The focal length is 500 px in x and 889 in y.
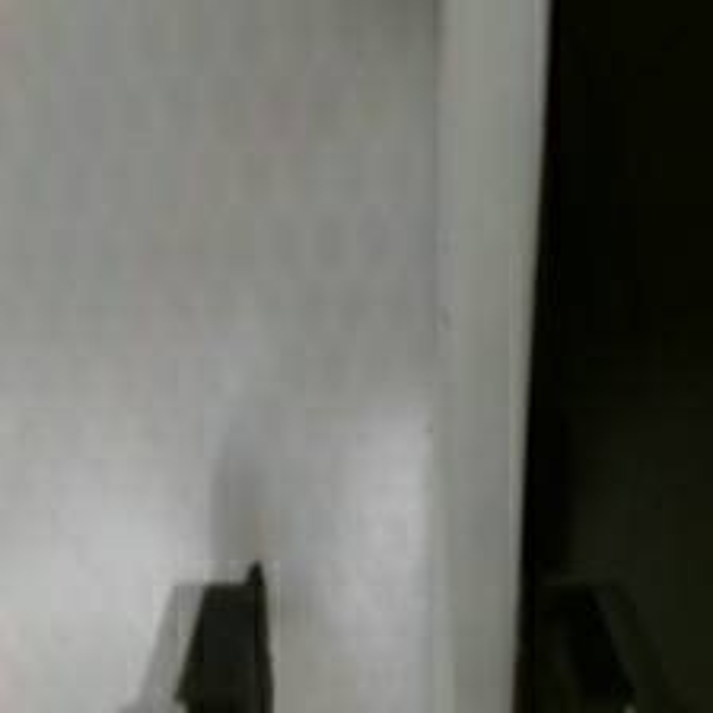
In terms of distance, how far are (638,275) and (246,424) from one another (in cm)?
6.2

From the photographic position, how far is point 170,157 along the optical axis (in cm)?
7.8

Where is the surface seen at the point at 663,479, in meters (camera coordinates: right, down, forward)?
(0.045, 0.011, 0.076)

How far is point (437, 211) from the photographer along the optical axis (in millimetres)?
73

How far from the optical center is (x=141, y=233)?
0.081 meters

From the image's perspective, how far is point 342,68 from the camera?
0.075 metres

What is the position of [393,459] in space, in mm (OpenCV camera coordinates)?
(5, 11, 87)

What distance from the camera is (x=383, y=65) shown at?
7.4 cm

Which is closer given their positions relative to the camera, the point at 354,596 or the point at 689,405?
the point at 689,405

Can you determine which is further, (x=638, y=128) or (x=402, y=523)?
(x=402, y=523)

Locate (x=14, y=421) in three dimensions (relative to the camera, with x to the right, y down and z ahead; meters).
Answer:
(-0.061, 0.007, 0.089)

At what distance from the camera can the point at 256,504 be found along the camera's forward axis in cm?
9.1

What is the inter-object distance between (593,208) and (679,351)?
0.71 inches

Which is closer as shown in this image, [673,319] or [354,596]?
[673,319]

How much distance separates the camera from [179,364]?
0.086 m

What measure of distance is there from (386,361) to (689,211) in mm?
44

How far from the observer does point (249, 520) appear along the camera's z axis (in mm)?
92

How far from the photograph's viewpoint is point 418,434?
3.26 inches

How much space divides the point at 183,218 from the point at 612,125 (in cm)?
6.3

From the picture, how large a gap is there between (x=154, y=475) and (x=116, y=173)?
0.100 ft

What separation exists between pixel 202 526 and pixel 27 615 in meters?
0.038
